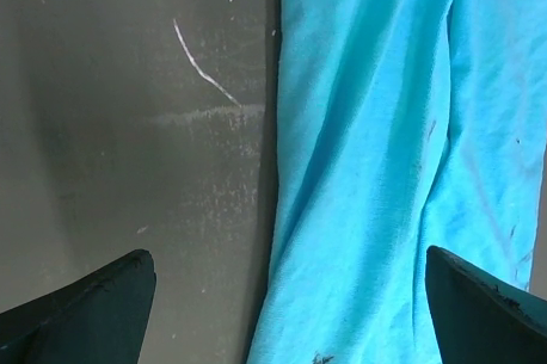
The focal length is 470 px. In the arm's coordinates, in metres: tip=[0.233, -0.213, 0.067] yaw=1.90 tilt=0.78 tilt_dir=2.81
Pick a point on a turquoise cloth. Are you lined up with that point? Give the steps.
Turquoise cloth: pixel (428, 20)
Where the gripper would land if it went straight down: (222, 217)
Error right in the image: about 0.086 m
Error up in the image: about 0.077 m
Image right, in the arm's axes = (cos(yaw), sin(yaw)) = (cos(1.90), sin(1.90)) = (-0.323, 0.946)
Image up, in the arm's axes = (-sin(yaw), cos(yaw)) = (-0.946, -0.323)
Move = error right * image right + error up * image up = 0.086 * (-0.323, 0.946) + 0.077 * (-0.946, -0.323) = (-0.101, 0.056) m
Target = tip + move = (0.233, -0.213) + (-0.101, 0.056) = (0.132, -0.157) m
Distance to move = sqrt((-0.101)^2 + 0.056^2) = 0.115 m
Lined up (within 0.02 m)? 0.115 >= 0.02, so no
